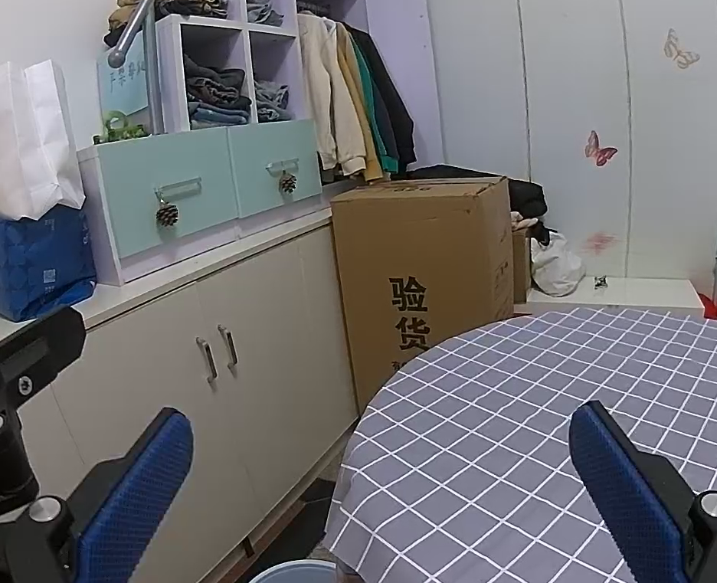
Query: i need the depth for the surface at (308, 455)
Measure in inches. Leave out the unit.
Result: 52.3
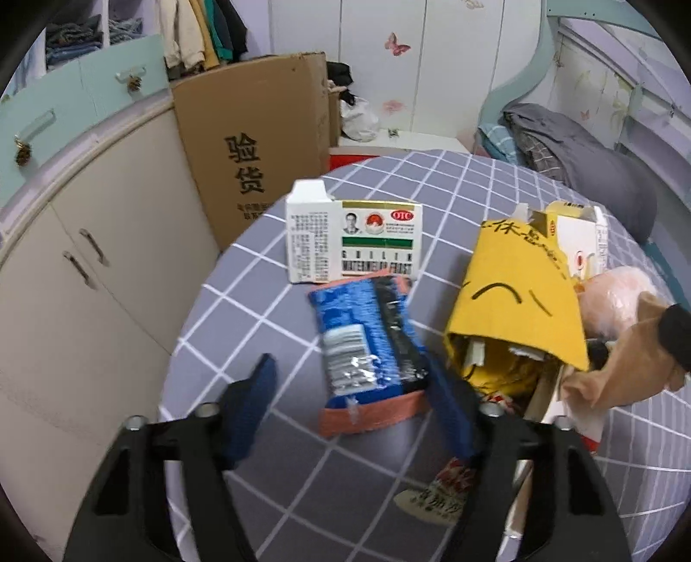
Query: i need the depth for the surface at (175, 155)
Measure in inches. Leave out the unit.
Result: 25.6
